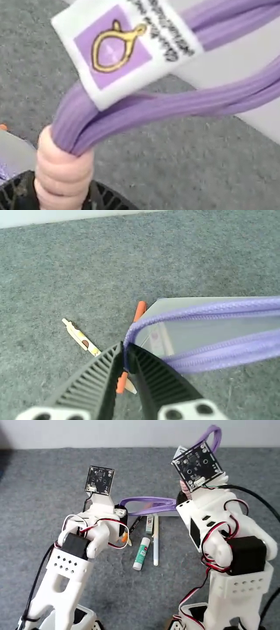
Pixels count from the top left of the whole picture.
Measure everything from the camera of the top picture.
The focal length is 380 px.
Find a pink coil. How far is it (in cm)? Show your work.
Pixel: (60, 169)
Endpoints: (36, 178), (90, 182)
Size in pixels = sqrt((90 - 36)^2 + (182 - 178)^2) = 54 px
True size: about 1.5 cm
Depth = focal length * true size / size in pixels = 380 * 1.5 / 54 = 10.6 cm
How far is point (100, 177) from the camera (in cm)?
41.7
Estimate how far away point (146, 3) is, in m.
0.081
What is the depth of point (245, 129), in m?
0.537
